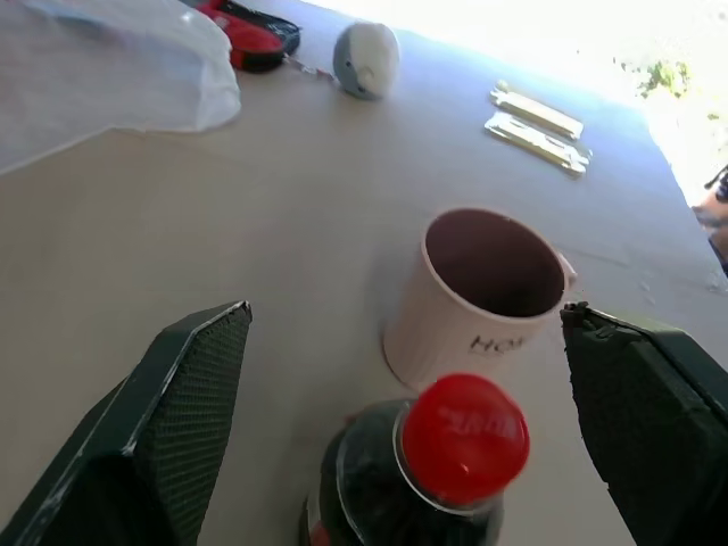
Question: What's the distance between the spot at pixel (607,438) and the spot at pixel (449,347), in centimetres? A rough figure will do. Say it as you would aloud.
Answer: sixteen centimetres

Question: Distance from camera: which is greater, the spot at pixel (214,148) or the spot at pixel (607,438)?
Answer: the spot at pixel (214,148)

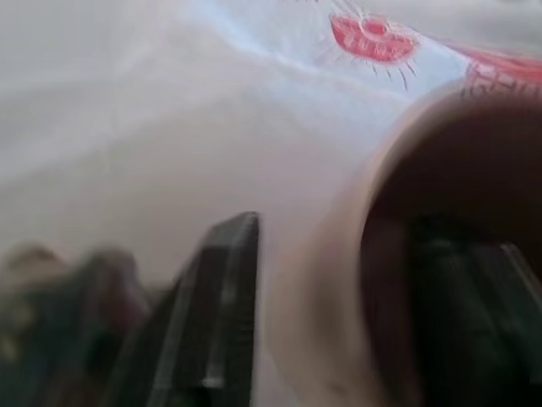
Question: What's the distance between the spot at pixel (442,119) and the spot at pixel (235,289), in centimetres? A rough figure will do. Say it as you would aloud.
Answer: five centimetres

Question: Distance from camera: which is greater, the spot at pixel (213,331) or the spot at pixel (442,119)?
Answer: the spot at pixel (442,119)

